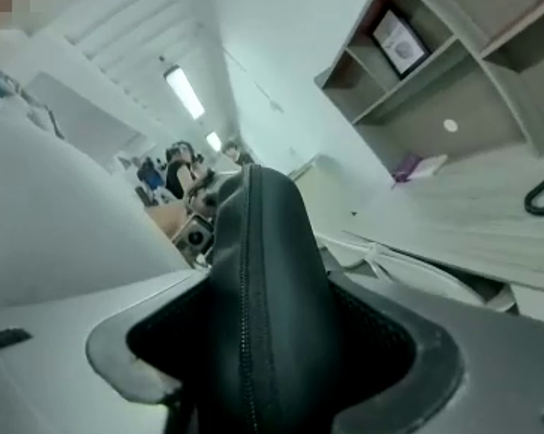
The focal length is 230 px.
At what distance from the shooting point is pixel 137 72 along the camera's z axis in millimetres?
1841

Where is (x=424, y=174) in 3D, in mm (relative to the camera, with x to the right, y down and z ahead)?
(591, -140, 769)

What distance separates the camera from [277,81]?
144.2 centimetres

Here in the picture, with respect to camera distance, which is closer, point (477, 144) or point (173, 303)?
point (173, 303)

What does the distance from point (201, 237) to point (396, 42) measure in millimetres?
761

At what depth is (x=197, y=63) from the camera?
2.327 meters

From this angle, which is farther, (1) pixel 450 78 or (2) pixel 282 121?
(2) pixel 282 121

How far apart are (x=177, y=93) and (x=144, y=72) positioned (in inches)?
17.43

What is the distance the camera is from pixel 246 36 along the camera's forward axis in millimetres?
1269

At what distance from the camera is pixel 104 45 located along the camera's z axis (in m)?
1.290

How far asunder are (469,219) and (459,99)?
38.6cm

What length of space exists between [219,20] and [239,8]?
1.568ft

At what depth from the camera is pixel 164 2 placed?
1.264m

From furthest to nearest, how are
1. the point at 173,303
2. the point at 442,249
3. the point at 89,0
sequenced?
the point at 89,0, the point at 442,249, the point at 173,303

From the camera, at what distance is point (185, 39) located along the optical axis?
72.48 inches

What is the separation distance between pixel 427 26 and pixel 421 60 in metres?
0.101

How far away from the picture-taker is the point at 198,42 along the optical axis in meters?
1.996

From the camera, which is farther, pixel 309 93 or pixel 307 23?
pixel 309 93

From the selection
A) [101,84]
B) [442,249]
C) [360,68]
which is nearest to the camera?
[442,249]

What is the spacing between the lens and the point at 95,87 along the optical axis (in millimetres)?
1481

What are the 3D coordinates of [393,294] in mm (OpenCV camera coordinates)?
(48, 33, 87)

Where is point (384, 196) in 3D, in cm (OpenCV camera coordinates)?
(48.7, -7.3, 92.8)

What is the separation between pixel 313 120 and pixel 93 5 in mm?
1881
